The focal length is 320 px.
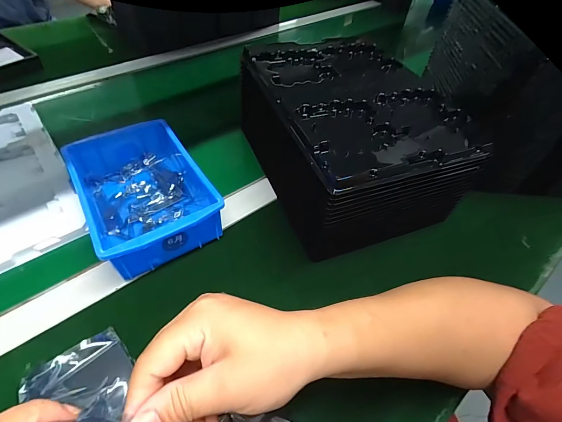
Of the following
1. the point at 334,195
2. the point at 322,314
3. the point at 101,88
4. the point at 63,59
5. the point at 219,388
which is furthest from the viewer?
the point at 63,59

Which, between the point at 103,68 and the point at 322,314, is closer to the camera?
the point at 322,314

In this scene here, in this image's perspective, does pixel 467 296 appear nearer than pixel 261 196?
Yes

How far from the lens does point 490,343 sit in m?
0.234

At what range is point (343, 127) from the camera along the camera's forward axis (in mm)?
388

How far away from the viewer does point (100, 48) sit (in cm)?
71.7

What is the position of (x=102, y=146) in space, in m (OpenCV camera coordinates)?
(-0.240, -0.086, 0.423)

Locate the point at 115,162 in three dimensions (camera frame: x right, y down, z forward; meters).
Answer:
(-0.234, -0.069, 0.447)

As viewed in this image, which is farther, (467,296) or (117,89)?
(117,89)

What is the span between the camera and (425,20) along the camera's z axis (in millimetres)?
1164

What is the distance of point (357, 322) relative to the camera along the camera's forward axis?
20.6cm

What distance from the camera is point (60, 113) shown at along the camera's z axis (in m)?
0.543

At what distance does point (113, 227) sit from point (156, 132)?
0.501ft

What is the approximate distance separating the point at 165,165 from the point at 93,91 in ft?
0.929

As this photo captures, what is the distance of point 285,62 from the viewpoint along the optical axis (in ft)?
1.519

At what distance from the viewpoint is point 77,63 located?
66.7 centimetres

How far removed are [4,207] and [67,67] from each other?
39.4 centimetres

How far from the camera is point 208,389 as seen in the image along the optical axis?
15.8 cm

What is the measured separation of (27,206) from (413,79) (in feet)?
1.730

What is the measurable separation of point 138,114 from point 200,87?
13.0cm

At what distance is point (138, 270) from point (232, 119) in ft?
1.155

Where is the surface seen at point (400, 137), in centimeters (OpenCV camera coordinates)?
(13.1, -8.1, 34.5)

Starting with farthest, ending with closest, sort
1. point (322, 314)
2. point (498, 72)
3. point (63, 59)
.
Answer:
1. point (63, 59)
2. point (498, 72)
3. point (322, 314)
